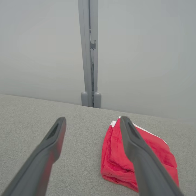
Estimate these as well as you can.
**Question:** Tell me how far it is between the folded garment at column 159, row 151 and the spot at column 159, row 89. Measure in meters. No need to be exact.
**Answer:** Close to 0.44 m.

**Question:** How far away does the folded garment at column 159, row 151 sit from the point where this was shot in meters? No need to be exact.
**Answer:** It's about 0.28 m away.

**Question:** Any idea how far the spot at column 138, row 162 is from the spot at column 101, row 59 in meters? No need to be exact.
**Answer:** ~0.58 m

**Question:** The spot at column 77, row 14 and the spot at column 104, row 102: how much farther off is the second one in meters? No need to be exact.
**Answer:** The spot at column 104, row 102 is 0.27 m farther back.

